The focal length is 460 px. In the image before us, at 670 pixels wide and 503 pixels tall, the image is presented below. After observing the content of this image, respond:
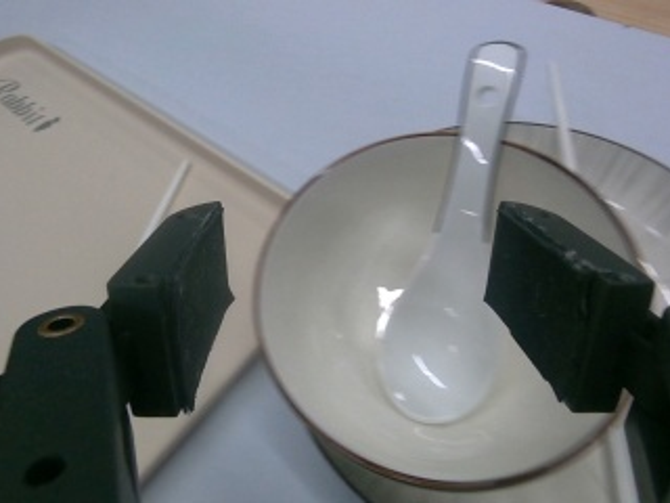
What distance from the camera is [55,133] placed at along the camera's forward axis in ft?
1.049

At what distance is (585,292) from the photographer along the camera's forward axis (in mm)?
77

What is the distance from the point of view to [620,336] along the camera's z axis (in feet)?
0.249

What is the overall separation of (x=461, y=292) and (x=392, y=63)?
0.190 m

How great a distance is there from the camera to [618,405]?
3.14 inches

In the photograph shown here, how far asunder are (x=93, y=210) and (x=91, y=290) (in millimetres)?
57

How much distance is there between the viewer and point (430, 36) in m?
0.305

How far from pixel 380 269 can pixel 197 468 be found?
11.3 cm

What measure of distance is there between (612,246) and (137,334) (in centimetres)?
13.2

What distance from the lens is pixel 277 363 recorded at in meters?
0.134

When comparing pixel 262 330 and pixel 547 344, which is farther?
pixel 262 330

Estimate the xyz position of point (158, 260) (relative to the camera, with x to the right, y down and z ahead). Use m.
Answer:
(-0.031, 0.002, 0.078)

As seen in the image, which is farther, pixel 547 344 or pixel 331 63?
pixel 331 63

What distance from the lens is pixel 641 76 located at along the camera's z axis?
0.255m

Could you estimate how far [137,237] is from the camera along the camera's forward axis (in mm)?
254

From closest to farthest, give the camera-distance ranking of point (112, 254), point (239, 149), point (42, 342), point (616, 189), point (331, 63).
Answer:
1. point (42, 342)
2. point (616, 189)
3. point (112, 254)
4. point (239, 149)
5. point (331, 63)

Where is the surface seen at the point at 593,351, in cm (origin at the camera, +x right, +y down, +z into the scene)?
(4.4, 1.7, 7.7)

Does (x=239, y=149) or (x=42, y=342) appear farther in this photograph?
(x=239, y=149)

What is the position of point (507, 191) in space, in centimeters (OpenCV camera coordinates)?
(6.1, -2.1, 16.0)

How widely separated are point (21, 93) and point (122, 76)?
0.084m

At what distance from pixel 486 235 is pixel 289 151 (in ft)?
0.481

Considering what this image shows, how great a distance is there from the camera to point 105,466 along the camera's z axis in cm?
4.9

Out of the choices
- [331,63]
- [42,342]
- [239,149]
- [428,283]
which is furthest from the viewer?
[331,63]
